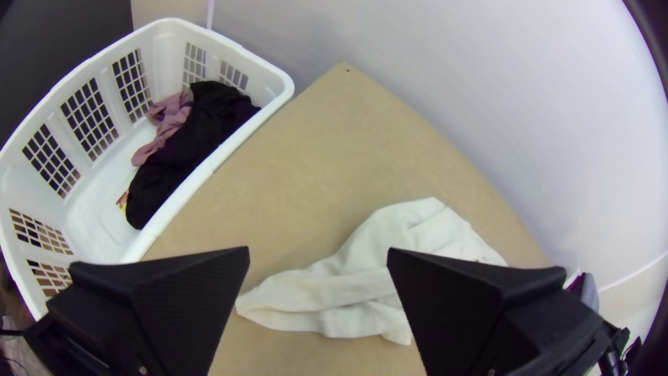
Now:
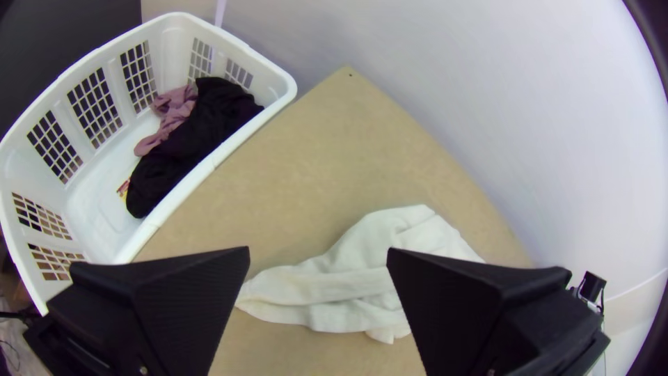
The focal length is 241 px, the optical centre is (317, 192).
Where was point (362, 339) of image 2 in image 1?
[379, 342]
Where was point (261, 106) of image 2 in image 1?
[258, 107]
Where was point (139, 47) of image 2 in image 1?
[131, 55]
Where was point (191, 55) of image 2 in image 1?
[184, 60]
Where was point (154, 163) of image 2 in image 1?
[152, 172]
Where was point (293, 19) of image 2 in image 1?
[285, 18]
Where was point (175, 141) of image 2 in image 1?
[171, 148]
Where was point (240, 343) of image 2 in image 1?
[249, 354]
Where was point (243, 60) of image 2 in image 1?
[237, 61]
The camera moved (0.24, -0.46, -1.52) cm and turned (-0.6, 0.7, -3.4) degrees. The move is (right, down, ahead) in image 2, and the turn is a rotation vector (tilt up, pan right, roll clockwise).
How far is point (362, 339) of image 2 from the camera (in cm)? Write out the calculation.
Same point in image 1: (379, 342)
Lens distortion: too large to triangulate
Depth ≈ 25.9 cm
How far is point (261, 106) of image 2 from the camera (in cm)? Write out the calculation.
Same point in image 1: (258, 107)
Lens distortion: small
Corrected for the turn = (258, 107) rotated by (0.6, -0.7, 3.4) degrees = (260, 100)
Parallax in y = 100 - 106 = -6 px, too small to triangulate
Depth ≈ 44.4 cm
